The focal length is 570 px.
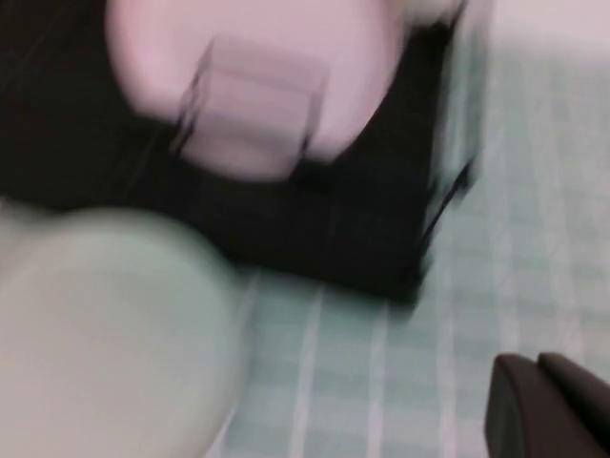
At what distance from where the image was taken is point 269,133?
0.468 m

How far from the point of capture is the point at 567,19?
0.600 m

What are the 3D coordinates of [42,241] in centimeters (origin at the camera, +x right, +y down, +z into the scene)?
(-18.0, 0.5, 41.1)

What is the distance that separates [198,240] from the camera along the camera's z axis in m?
0.431

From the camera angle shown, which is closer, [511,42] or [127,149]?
[127,149]

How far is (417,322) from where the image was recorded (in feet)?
1.414

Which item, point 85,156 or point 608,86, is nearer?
point 85,156

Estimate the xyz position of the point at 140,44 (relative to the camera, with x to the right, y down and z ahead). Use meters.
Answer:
(-0.122, -0.148, 0.450)

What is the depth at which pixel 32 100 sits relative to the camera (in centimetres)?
48.0

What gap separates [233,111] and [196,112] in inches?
1.22

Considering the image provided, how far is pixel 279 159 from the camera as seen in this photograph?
0.470 meters

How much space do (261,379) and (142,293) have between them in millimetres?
103

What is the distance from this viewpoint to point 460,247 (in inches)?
18.68

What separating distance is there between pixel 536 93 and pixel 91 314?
47.0cm

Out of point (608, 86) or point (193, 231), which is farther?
point (608, 86)

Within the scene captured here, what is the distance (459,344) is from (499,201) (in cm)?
14.8

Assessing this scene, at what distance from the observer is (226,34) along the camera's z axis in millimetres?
442

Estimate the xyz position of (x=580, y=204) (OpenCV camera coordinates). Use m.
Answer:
(0.253, -0.027, 0.518)

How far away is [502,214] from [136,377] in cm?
32.7

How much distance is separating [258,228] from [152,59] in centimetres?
15.7

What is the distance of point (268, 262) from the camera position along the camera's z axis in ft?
1.417
